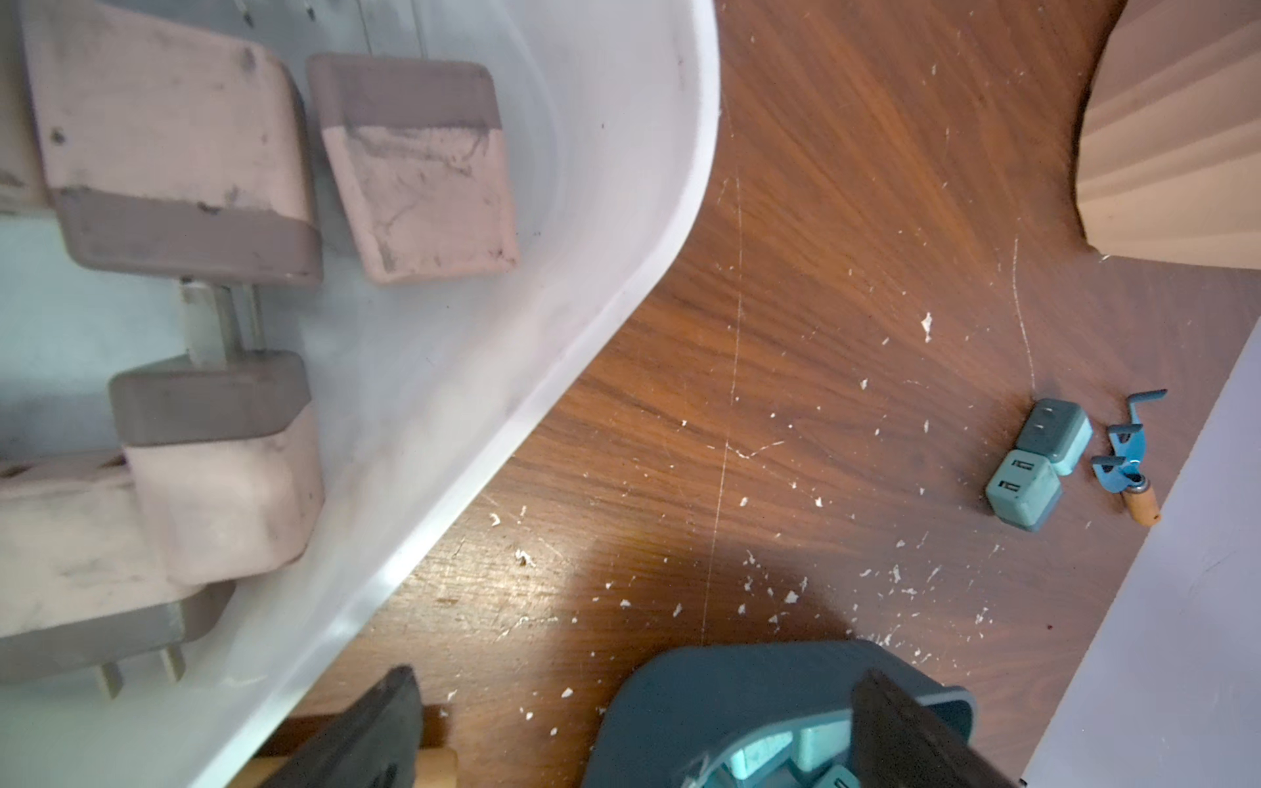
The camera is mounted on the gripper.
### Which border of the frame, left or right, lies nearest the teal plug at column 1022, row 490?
Right.

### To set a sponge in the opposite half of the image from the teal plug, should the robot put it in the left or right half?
Left.

